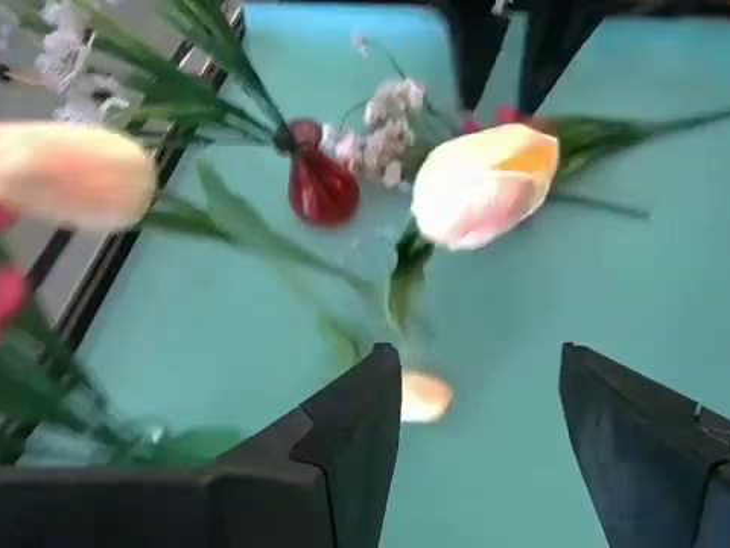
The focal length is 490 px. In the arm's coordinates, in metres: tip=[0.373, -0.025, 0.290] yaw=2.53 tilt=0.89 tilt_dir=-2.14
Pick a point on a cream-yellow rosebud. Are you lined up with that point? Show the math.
Cream-yellow rosebud: pixel (64, 172)
Spot straight below the gripper: (481, 511)
Error right in the picture ≈ -0.110 m
Error up in the picture ≈ 0.052 m
Picture right, in the arm's axes = (cos(yaw), sin(yaw)) = (cos(2.53), sin(2.53)) = (-0.819, 0.574)
Picture up, in the arm's axes = (-sin(yaw), cos(yaw)) = (-0.574, -0.819)
Move = error right × picture right + error up × picture up = -0.110 × (-0.819, 0.574) + 0.052 × (-0.574, -0.819) = (0.060, -0.106) m
Goal = tip + move = (0.373, -0.025) + (0.060, -0.106) = (0.433, -0.131) m
Length of the move = √(0.060² + (-0.106)²) = 0.122 m
Lined up (within 0.02 m)? 0.122 ≥ 0.02, so no
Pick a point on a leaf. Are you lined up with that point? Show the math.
Leaf: pixel (268, 241)
Spot straight below the gripper: (481, 511)
Error right in the picture ≈ -0.198 m
Error up in the picture ≈ 0.244 m
Picture right, in the arm's axes = (cos(yaw), sin(yaw)) = (cos(2.53), sin(2.53)) = (-0.819, 0.574)
Picture up, in the arm's axes = (-sin(yaw), cos(yaw)) = (-0.574, -0.819)
Move = error right × picture right + error up × picture up = -0.198 × (-0.819, 0.574) + 0.244 × (-0.574, -0.819) = (0.022, -0.313) m
Goal = tip + move = (0.373, -0.025) + (0.022, -0.313) = (0.395, -0.338) m
Length of the move = √(0.022² + (-0.313)²) = 0.314 m
Lined up (within 0.02 m)? 0.314 ≥ 0.02, so no
